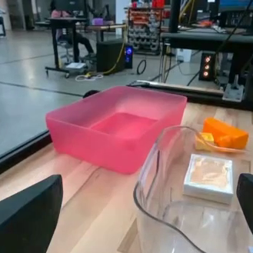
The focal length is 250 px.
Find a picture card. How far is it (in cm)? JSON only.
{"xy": [211, 176], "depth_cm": 36.0}
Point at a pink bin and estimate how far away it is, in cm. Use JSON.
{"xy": [116, 126], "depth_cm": 57.0}
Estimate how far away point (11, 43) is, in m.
5.556
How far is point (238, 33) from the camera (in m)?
1.182
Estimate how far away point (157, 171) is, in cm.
28.3
